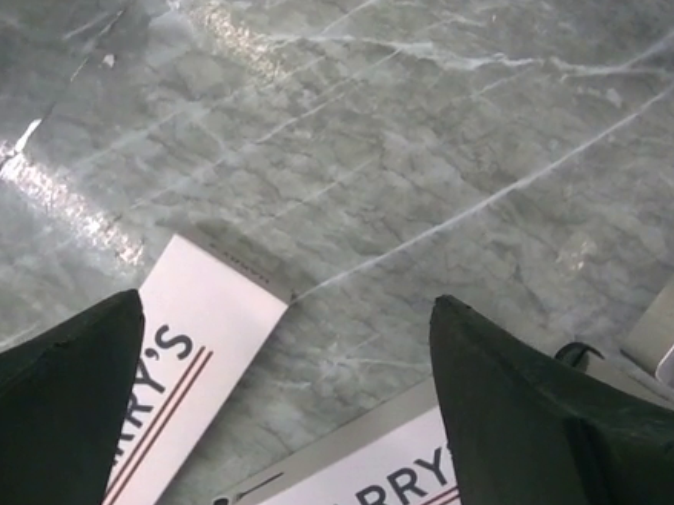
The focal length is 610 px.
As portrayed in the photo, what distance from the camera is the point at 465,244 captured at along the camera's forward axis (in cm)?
28.6

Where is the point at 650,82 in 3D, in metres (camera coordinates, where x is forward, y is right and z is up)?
(0.278, 0.142, 0.078)

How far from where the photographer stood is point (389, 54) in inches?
10.69

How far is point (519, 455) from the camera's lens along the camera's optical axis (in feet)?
0.29

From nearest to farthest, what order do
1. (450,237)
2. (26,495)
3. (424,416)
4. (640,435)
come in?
(640,435) < (26,495) < (424,416) < (450,237)

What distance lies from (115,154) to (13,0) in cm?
8.3

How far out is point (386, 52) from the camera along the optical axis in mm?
271

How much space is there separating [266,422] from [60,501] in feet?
0.65

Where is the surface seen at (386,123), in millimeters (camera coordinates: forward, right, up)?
(276, 22, 59)

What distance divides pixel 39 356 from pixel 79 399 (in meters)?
0.01

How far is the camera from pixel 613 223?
287mm

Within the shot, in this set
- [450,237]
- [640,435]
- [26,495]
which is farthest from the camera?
[450,237]

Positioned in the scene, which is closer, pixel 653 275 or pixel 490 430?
pixel 490 430

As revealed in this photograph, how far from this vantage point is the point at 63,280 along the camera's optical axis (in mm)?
280

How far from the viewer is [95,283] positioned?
281mm

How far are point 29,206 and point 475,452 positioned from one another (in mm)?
242

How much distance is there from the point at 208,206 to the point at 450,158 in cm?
11.4

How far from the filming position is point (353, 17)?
26.9cm

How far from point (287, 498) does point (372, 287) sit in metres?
0.10

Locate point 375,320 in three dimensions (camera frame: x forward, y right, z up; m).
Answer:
(0.289, 0.018, -0.032)

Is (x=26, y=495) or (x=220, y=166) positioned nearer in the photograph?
(x=26, y=495)

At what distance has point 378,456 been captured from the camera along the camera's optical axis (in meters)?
0.26

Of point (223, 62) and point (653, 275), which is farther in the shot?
point (653, 275)
